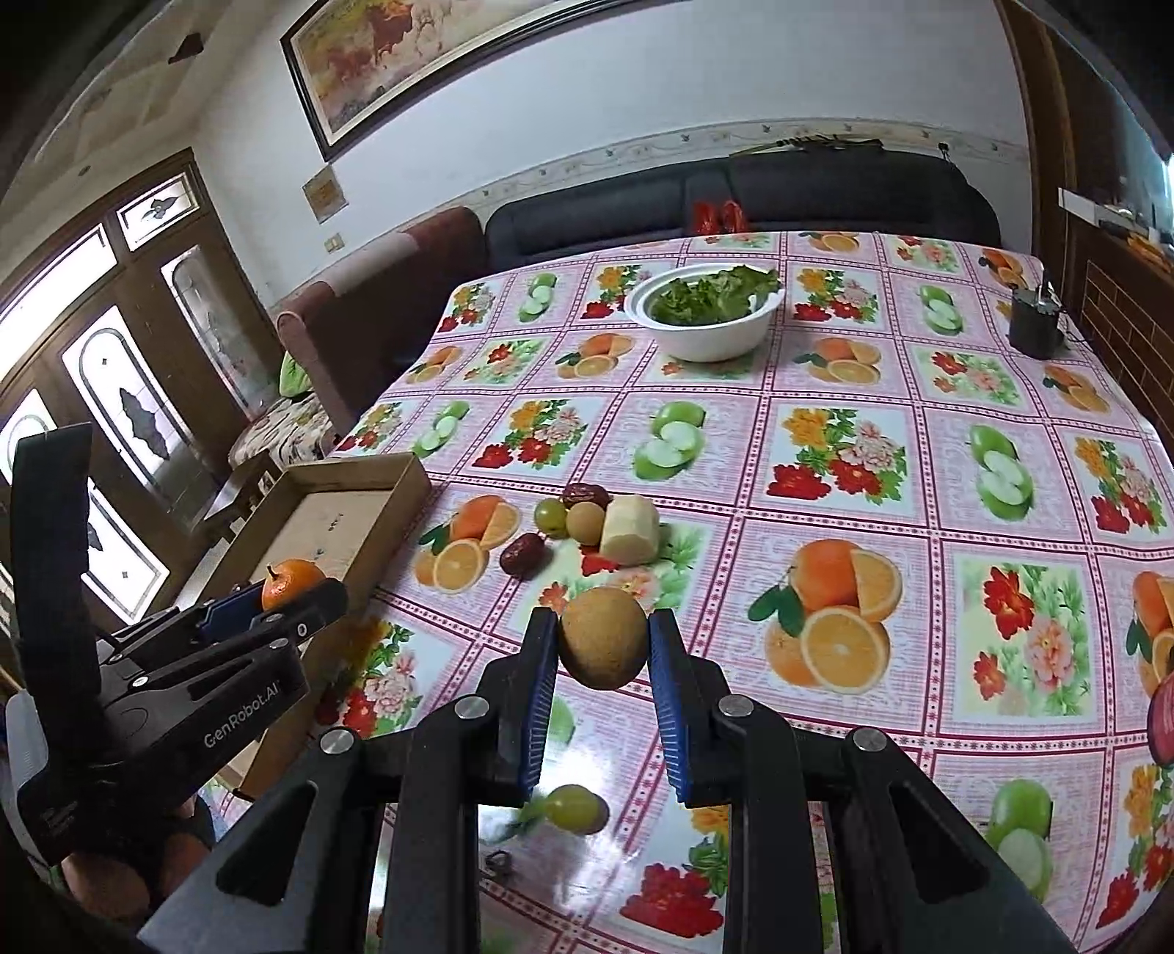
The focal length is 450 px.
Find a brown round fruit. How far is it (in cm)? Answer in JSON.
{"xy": [604, 637], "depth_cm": 10.5}
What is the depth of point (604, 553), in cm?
25.8
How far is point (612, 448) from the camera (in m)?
0.345
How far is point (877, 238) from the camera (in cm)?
40.9
